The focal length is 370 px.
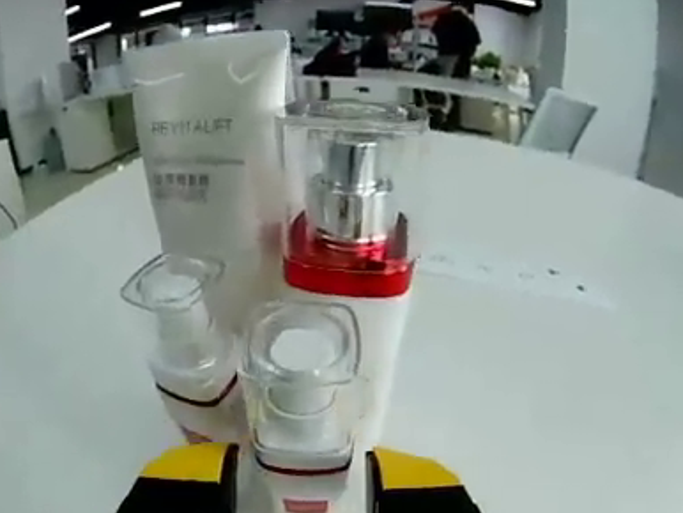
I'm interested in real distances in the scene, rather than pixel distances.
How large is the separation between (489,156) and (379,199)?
0.662 m

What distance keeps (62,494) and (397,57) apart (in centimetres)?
434.6

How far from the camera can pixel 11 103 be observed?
2.537 metres

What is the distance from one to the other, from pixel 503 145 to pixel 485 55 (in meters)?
5.040

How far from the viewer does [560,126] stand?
1.289m

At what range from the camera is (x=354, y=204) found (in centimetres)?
9.8

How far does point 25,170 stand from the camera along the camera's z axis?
2.959m

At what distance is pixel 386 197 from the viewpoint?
98 mm

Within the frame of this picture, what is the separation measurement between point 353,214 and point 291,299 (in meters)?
0.030

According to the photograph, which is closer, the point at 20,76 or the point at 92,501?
the point at 92,501

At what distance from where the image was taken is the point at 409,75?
2650 millimetres

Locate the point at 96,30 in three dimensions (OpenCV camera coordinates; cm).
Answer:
(-328.3, -327.3, 370.4)

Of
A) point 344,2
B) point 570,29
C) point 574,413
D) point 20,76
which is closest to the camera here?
point 574,413

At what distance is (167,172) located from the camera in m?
0.108

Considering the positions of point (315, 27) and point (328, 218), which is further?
point (315, 27)

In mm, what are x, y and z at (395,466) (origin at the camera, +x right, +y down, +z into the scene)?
(16, 57, 91)

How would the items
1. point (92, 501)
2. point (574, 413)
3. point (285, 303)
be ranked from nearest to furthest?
point (285, 303) < point (92, 501) < point (574, 413)

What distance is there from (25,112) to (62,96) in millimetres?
726

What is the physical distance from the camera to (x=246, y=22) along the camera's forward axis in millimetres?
4615

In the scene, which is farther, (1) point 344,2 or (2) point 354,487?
(1) point 344,2

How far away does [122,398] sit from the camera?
0.627 feet

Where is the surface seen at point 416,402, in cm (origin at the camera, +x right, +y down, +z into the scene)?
(4.6, 8.5, 20.6)

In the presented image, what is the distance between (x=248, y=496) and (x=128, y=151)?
3929mm
